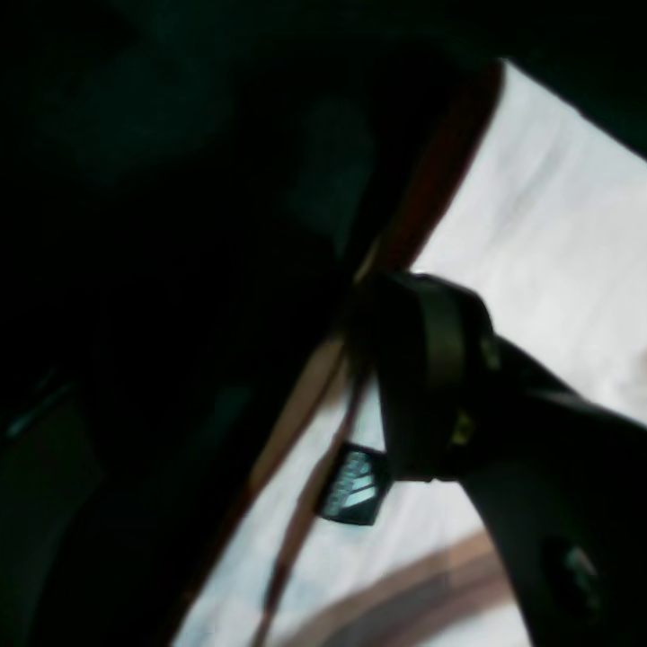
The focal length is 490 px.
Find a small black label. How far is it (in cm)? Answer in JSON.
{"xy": [358, 483], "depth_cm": 9.5}
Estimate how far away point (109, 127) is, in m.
0.094
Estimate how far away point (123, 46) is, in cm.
9.3
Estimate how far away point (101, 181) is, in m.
0.095
